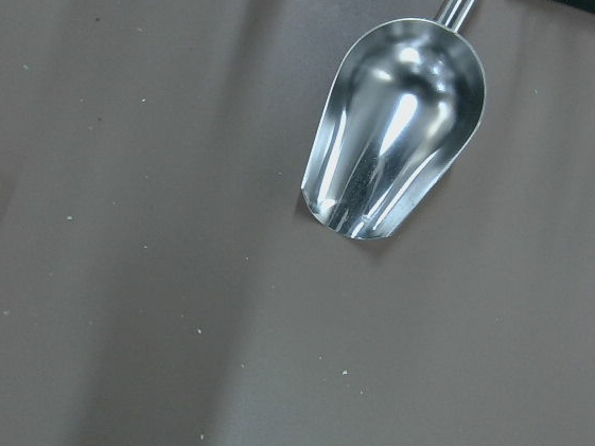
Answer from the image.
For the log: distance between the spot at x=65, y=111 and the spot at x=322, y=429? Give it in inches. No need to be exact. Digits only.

11

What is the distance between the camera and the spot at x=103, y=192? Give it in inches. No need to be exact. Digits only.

13

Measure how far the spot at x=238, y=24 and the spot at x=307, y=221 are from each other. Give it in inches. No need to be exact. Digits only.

6

